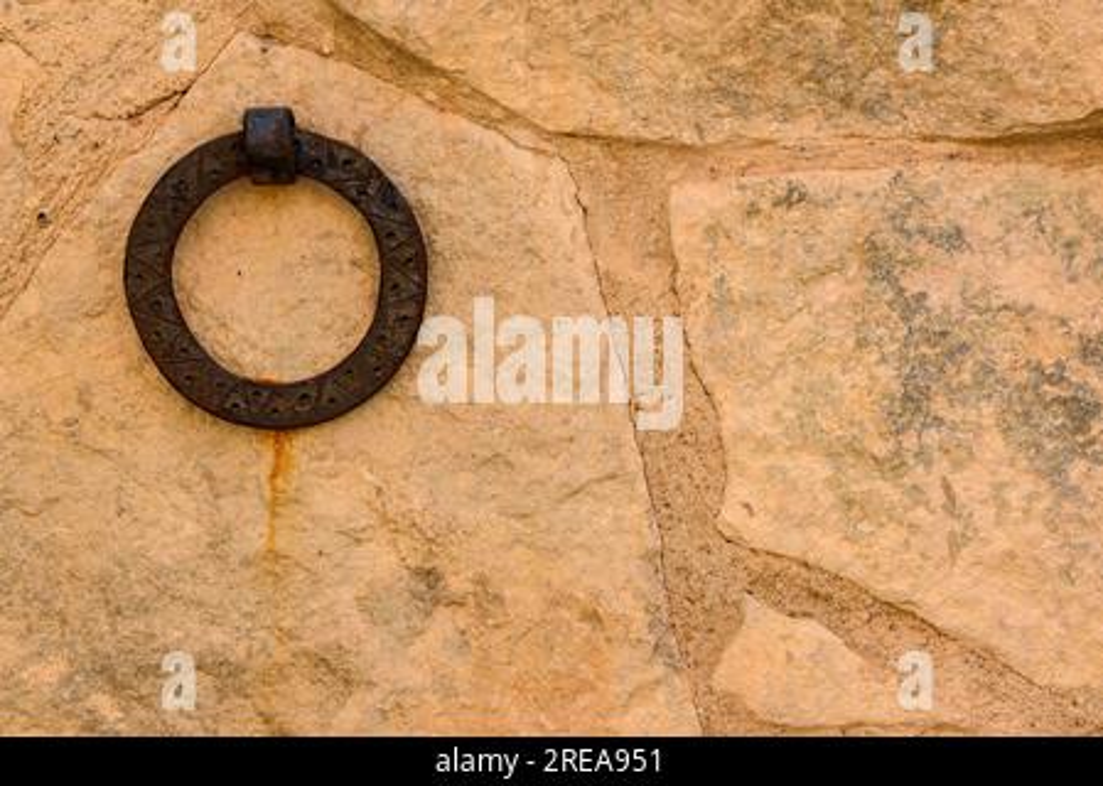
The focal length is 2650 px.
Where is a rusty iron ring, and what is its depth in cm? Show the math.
Location: (276, 168)
Endpoints: (246, 114), (313, 423)
Span in pixels = sqrt((313 - 246)^2 + (423 - 114)^2) = 316 px
Real span ≈ 15.3 cm
Depth = focal length * real span / span in pixels = 2650 * 15.3 / 316 = 128.3 cm
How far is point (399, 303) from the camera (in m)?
1.283
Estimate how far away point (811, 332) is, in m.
1.300
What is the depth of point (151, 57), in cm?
130.9
